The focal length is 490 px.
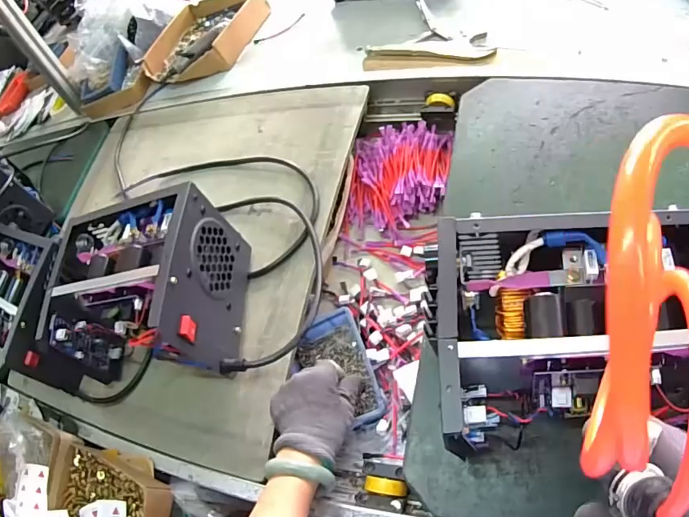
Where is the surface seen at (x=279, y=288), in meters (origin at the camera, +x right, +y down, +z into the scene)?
(-0.083, 0.038, 0.623)

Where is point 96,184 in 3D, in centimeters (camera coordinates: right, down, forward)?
(-50.7, -14.8, 89.5)

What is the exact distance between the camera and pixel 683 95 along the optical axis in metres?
0.551

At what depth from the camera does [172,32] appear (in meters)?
1.042

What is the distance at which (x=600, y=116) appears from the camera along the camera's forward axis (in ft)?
1.912

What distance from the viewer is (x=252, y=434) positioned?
0.547m

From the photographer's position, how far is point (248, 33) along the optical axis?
3.047 ft

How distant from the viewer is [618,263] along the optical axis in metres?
0.083

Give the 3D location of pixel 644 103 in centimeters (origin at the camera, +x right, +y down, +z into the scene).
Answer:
(41.2, -22.6, 57.1)

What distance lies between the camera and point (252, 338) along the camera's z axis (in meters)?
0.605

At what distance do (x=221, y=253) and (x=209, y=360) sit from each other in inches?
5.16

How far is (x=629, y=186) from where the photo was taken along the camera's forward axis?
8.7 cm

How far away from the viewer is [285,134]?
76.3 centimetres
